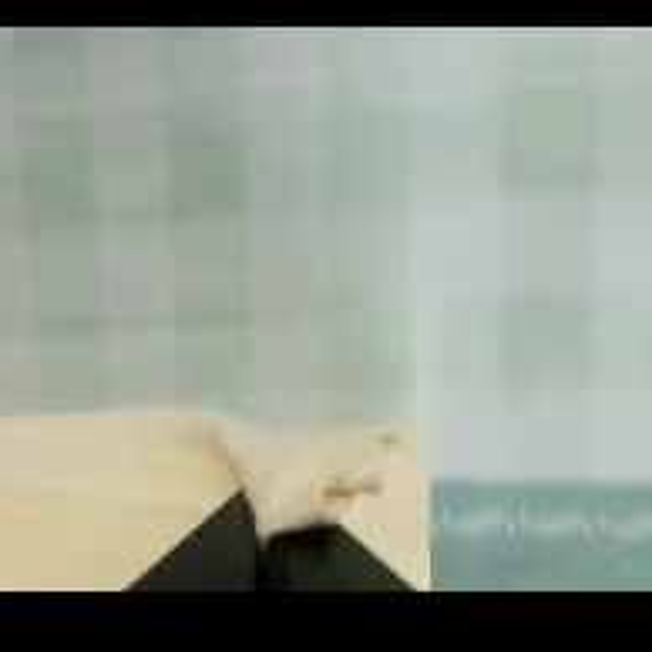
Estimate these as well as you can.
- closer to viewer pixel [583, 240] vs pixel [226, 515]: Pixel [226, 515].
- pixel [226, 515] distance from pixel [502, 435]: 9.4 in.
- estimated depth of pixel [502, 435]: 14.9 in.
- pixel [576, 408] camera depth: 14.7 in.
